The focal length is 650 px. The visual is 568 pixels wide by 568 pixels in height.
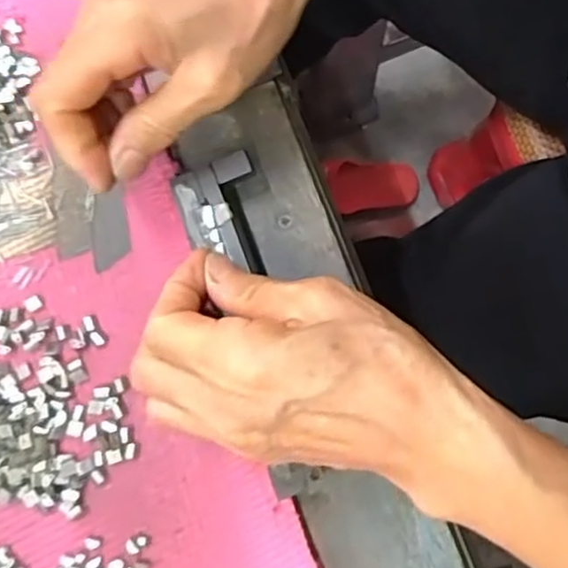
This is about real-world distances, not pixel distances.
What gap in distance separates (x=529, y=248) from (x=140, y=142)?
30.9 centimetres

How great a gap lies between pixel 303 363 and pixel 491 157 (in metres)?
0.507

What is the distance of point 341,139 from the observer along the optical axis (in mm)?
1043

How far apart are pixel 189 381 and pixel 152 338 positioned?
0.023m

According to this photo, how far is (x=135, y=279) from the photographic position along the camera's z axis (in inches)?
13.59

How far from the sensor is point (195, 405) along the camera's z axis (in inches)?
10.62

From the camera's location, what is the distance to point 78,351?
0.348m

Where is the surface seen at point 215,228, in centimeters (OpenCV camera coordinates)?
(-2.9, -2.9, 31.7)

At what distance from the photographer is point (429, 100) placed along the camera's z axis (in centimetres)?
102.7

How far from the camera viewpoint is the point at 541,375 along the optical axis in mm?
455

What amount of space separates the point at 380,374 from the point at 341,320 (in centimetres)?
2.5

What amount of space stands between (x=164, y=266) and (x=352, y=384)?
0.436ft

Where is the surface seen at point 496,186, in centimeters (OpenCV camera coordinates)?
(19.1, -8.7, 55.7)

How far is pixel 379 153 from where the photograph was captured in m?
1.032

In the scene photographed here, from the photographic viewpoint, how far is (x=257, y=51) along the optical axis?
26.6cm

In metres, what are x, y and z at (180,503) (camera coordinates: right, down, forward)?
(-0.041, 0.092, 0.339)

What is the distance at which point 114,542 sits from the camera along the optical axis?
342 millimetres

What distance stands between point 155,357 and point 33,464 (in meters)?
0.102
